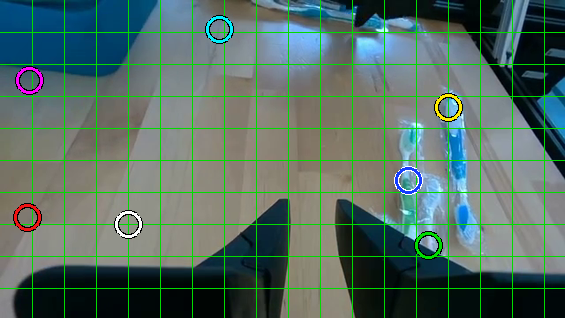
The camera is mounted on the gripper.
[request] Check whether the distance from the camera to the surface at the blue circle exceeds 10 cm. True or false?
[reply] true
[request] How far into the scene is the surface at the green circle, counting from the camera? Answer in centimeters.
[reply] 20.5 cm
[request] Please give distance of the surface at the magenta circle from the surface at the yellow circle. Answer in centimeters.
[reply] 42.5 cm
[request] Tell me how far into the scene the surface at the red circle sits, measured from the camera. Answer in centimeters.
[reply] 19.3 cm
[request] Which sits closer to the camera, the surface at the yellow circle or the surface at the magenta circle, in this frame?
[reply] the surface at the magenta circle
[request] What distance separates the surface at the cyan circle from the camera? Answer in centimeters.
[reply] 35.1 cm
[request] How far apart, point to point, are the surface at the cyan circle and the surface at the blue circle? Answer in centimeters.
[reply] 28.0 cm
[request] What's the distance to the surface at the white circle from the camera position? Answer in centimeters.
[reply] 20.1 cm
